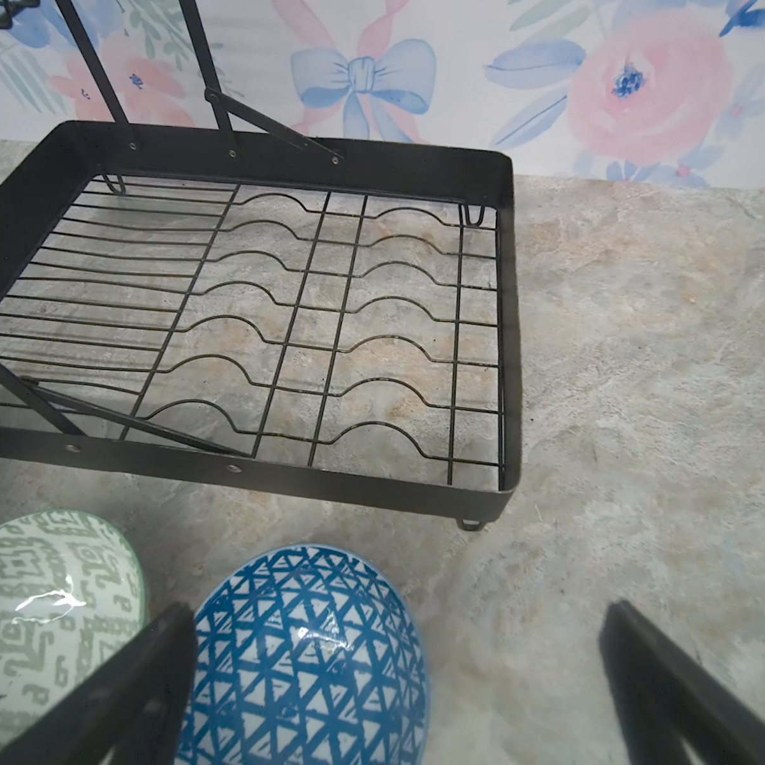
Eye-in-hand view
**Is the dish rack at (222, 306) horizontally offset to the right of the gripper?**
No.

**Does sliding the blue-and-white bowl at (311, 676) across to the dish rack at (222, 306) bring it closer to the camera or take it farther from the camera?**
Farther.

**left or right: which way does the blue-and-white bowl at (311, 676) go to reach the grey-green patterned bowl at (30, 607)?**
Left.

